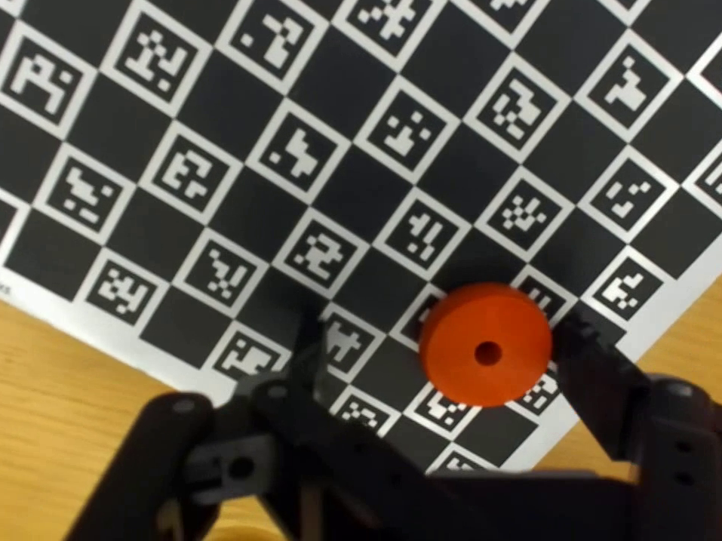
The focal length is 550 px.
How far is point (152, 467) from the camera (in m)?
0.094
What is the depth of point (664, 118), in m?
0.142
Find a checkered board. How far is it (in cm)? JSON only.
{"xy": [195, 168], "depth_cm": 14.3}
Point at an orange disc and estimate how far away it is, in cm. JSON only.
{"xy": [487, 339], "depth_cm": 15.2}
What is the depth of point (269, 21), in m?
0.131
